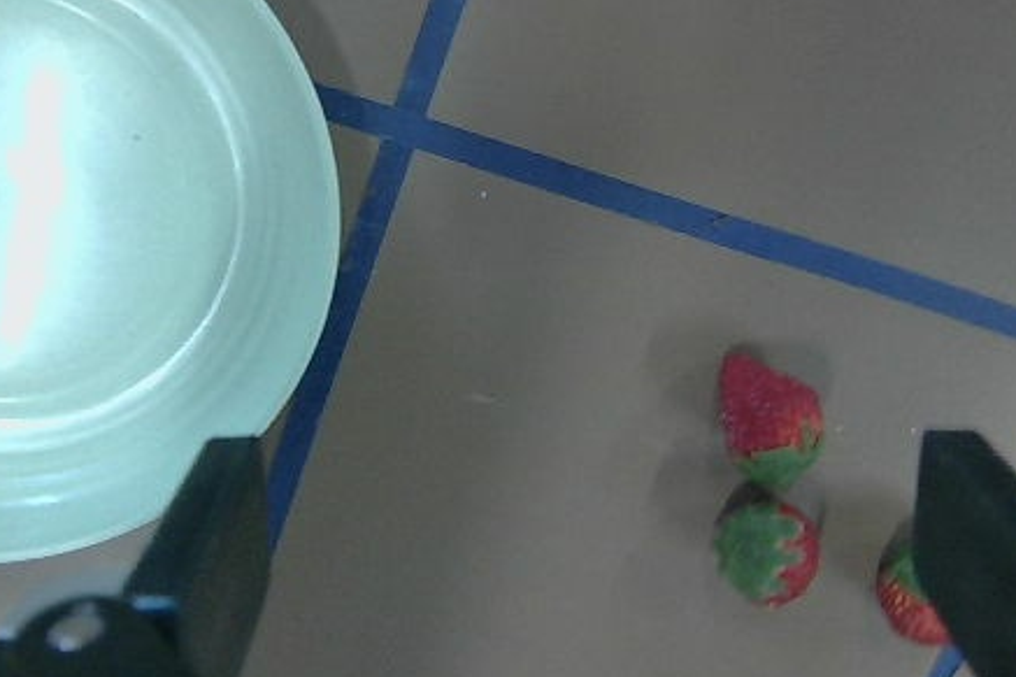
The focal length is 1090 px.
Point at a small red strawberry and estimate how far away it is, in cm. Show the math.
Location: (766, 408)
Endpoints: (722, 402), (819, 453)
Size in pixels = sqrt((819 - 722)^2 + (453 - 402)^2) = 110 px
Actual size: about 3.1 cm
Distance = focal length * actual size / size in pixels = 1090 * 3.1 / 110 = 30.7 cm
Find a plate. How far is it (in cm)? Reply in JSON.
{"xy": [43, 215], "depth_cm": 30.3}
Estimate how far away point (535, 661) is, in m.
0.359
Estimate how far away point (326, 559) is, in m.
0.343
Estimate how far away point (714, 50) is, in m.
0.318
